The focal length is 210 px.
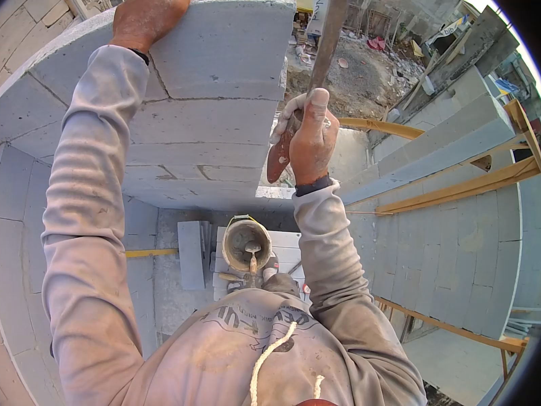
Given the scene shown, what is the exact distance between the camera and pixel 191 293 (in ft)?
6.481

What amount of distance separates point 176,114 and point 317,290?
0.429 m

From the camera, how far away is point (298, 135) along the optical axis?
0.221m

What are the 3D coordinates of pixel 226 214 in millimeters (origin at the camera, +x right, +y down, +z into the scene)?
(-452, 119, 2118)

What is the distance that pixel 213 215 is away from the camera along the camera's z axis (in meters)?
2.053

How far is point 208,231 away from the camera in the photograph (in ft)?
6.420

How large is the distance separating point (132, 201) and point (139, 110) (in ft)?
4.729

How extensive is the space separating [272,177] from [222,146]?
286mm

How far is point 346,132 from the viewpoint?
2516 mm

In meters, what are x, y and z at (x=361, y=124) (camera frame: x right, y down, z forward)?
(0.638, -0.538, 1.276)

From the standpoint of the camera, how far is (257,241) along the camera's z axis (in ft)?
4.135

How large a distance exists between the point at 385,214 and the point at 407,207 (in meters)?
0.366

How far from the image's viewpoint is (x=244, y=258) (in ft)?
4.073

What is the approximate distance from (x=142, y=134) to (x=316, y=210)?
473mm

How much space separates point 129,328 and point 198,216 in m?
1.971

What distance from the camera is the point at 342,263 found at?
10.89 inches

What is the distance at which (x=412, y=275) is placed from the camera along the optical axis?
1.540m

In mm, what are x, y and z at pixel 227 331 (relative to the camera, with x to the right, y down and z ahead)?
(-55, 174, 239)
